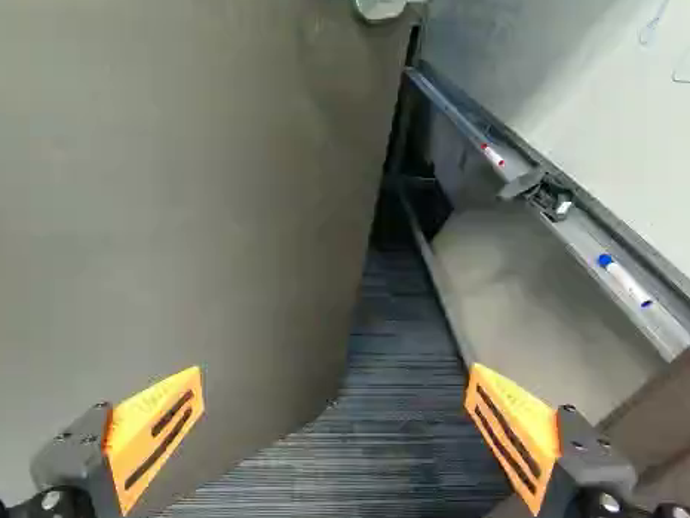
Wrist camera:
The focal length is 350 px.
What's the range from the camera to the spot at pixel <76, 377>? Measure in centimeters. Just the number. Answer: 45.2
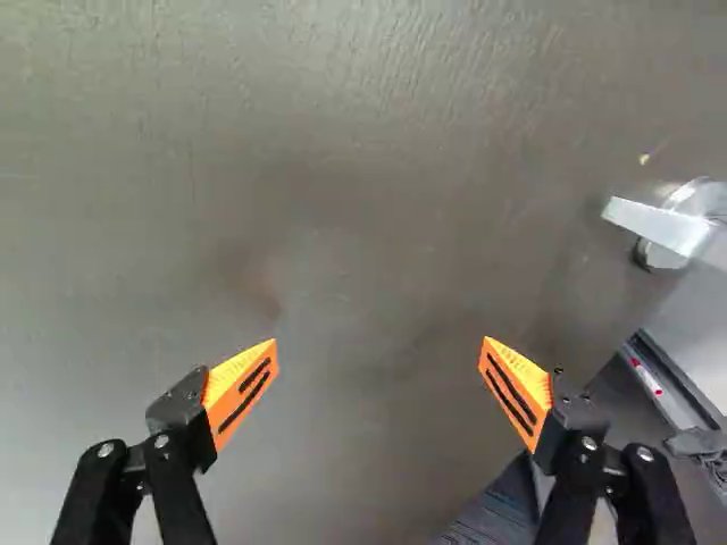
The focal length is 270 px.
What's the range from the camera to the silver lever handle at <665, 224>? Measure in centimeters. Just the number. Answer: 16.1
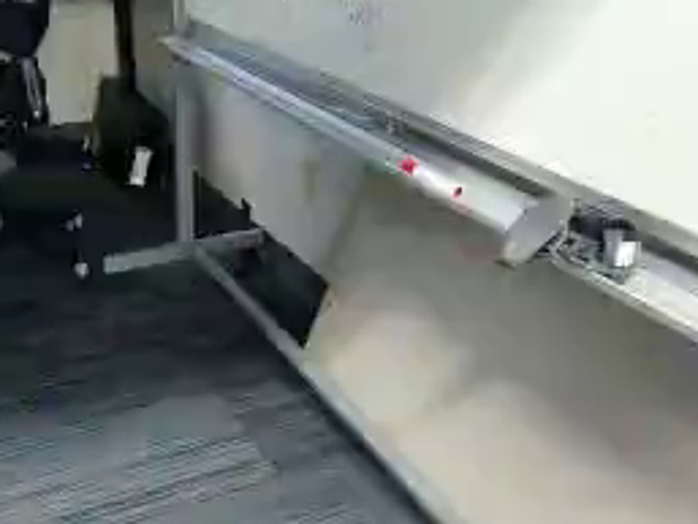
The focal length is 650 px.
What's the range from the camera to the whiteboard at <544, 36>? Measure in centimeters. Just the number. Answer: 92.0
